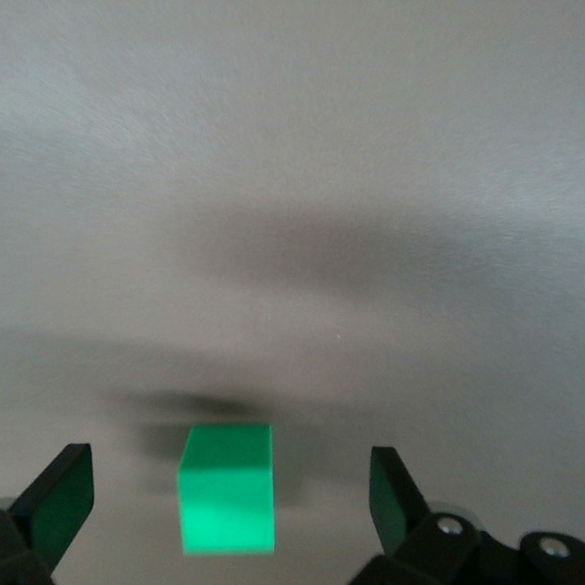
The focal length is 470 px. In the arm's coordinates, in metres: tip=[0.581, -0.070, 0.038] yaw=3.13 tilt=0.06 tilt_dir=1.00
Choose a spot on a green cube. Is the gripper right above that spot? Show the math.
Green cube: pixel (224, 478)
Where the gripper would land: (232, 476)
Offset right in the picture: about -0.001 m
Offset up in the picture: about 0.008 m
Picture right, in the arm's axes = (cos(yaw), sin(yaw)) = (cos(3.13), sin(3.13)) = (-1.000, 0.012)
Picture up, in the arm's axes = (-sin(yaw), cos(yaw)) = (-0.012, -1.000)
Move = offset right * picture right + offset up * picture up = -0.001 * (-1.000, 0.012) + 0.008 * (-0.012, -1.000) = (0.001, -0.008) m
New position = tip + move = (0.581, -0.070) + (0.001, -0.008) = (0.582, -0.078) m
Distance to move = sqrt(0.001^2 + (-0.008)^2) = 0.008 m
Lined up (within 0.02 m)? 0.008 < 0.02, so yes
